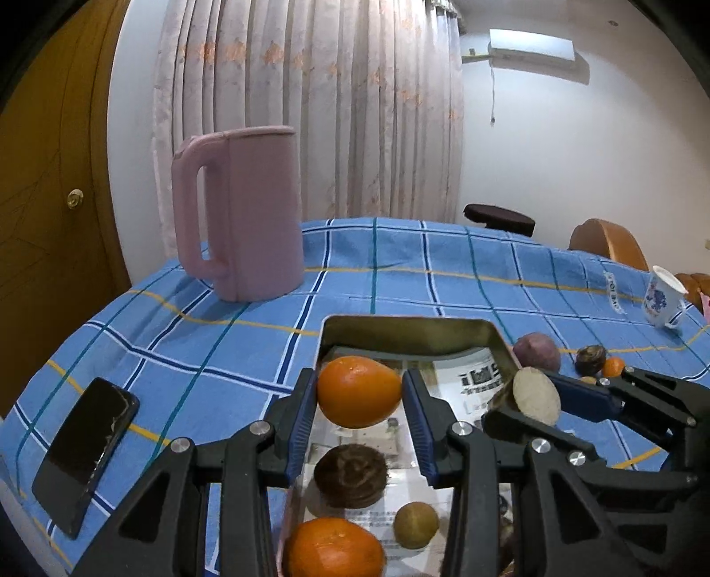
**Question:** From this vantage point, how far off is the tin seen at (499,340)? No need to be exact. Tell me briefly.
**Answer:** About 20 centimeters.

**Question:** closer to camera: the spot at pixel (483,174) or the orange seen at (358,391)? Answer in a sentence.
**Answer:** The orange seen at (358,391) is nearer.

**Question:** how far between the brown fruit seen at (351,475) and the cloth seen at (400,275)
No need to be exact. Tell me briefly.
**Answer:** Estimated: 30 centimeters.

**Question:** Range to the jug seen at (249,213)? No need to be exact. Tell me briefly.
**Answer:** Roughly 28 centimeters from the viewpoint.

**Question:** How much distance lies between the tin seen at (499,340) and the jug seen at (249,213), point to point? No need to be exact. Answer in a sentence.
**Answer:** It comes to 29 centimeters.

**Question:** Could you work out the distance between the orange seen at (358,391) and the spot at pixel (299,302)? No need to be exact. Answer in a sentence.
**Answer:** I get 23 centimeters.

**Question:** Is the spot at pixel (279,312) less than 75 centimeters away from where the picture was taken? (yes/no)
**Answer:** Yes.

